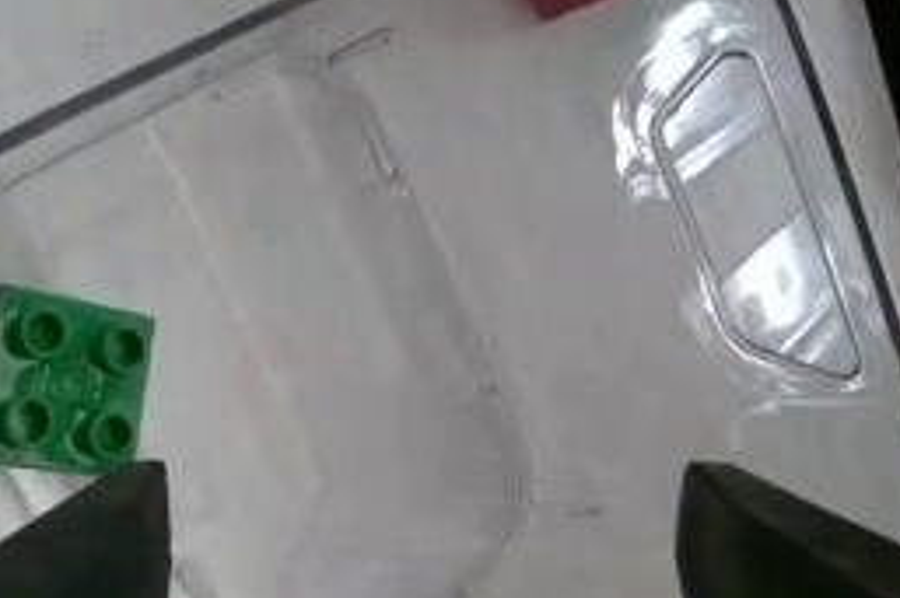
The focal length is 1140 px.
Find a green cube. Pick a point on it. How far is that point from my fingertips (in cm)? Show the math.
Where the fingertips would meet: at (441, 518), depth ≈ 10.9 cm
Green cube: at (40, 407), depth ≈ 21.4 cm
Ahead = object depth − fingertip depth = 21.4 − 10.9 = 10.5 cm
Right of the fingertips ≈ -6.5 cm
Down from the fingertips ≈ -0.3 cm
Total distance = √(ahead² + right² + down²) = √(10.5² + (-6.5)² + (-0.3)²) = 12.4 cm
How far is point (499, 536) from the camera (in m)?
0.305
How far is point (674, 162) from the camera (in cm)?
36.3
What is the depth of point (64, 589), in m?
0.076
